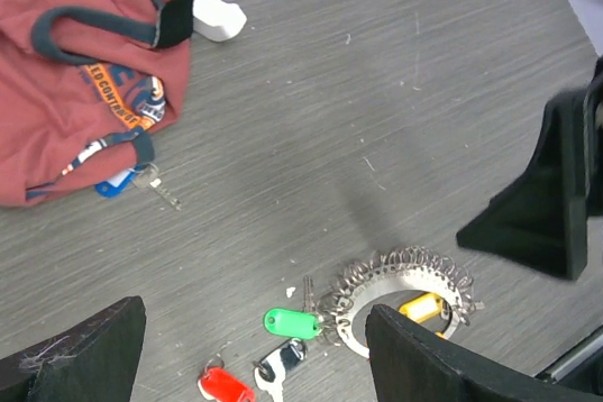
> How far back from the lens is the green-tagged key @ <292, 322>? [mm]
378 mm or so.
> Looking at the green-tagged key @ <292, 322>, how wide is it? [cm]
2.4 cm
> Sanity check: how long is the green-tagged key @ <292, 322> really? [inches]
I'd say 2.0 in.
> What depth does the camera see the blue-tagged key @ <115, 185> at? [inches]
I'd estimate 14.2 in.
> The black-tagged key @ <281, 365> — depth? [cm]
It's 37.0 cm away.
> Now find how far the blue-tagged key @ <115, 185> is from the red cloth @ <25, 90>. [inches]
It's about 3.7 in.
